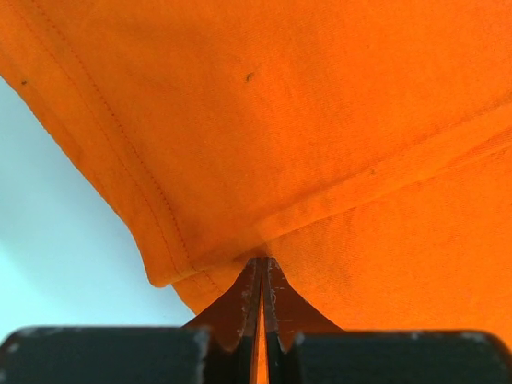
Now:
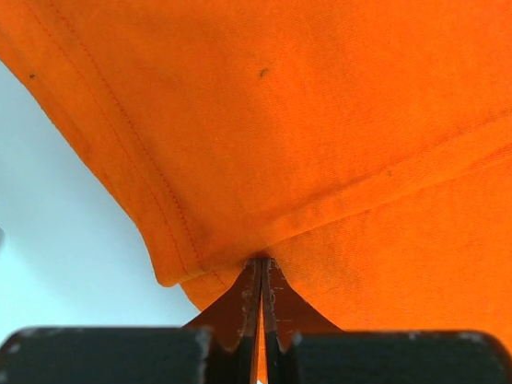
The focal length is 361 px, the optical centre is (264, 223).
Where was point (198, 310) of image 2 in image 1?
[191, 310]
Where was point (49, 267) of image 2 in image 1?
[42, 271]
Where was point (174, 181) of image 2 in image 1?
[165, 184]
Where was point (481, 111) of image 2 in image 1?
[457, 111]
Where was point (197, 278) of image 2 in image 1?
[188, 278]
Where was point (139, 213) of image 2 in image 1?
[131, 215]
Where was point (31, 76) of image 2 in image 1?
[23, 83]
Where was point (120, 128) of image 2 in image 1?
[111, 132]
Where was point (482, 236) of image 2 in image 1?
[462, 231]
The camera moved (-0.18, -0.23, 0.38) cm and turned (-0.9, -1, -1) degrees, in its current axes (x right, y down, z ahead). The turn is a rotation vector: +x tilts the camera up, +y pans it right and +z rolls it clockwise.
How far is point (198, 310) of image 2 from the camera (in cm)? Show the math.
Same point in image 1: (191, 310)
Lens distortion: small
Without the rotation = (191, 310) rotated by (0.9, 1, 1) degrees = (196, 303)
Disparity in y = 303 - 310 = -7 px, too small to triangulate
Depth by eye ~ 17.2 cm
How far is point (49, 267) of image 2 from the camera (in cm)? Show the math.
Same point in image 1: (42, 271)
Lens distortion: small
Without the rotation = (42, 271) rotated by (0.9, 1, 1) degrees = (50, 261)
Disparity in y = 261 - 267 = -6 px, too small to triangulate
Depth by eye ~ 18.1 cm
